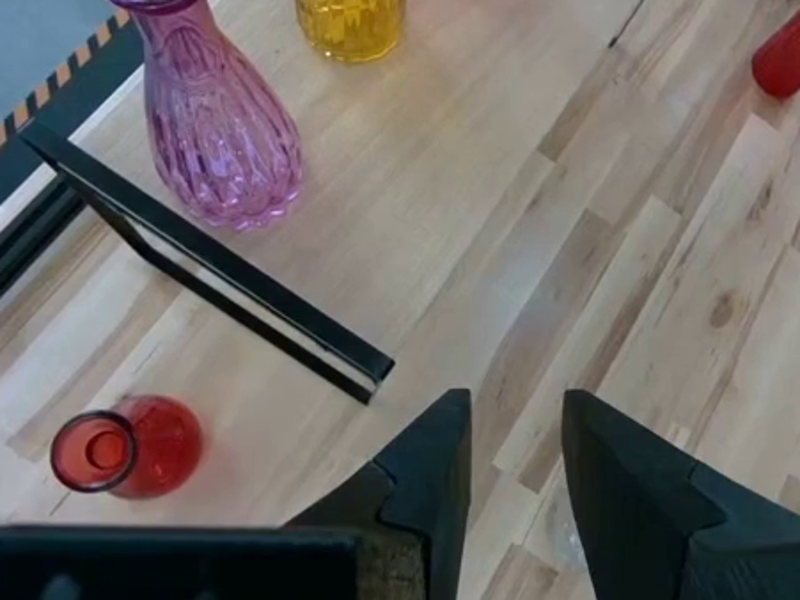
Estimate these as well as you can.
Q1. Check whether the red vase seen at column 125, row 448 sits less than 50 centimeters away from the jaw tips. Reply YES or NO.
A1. YES.

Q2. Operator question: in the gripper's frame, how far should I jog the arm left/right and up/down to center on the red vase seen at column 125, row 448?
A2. 20.1 centimeters left / 12.0 centimeters down.

